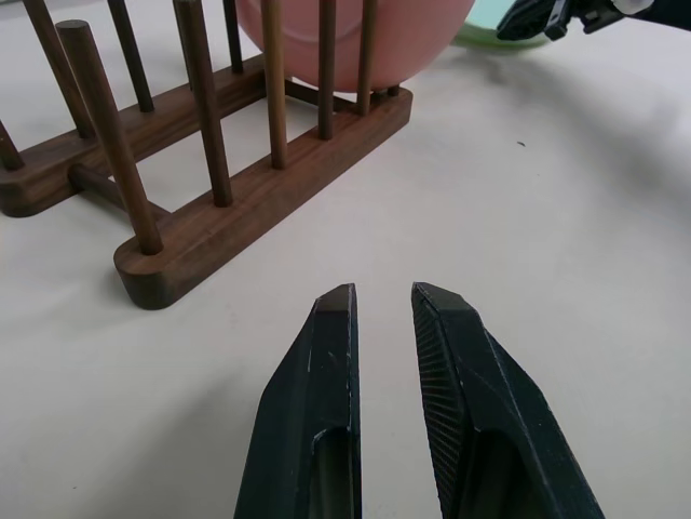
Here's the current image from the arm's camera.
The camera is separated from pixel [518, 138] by 0.290 meters.
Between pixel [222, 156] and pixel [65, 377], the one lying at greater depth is pixel [222, 156].
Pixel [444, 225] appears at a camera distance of 0.221 meters.
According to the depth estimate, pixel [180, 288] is 0.175 meters from the camera.
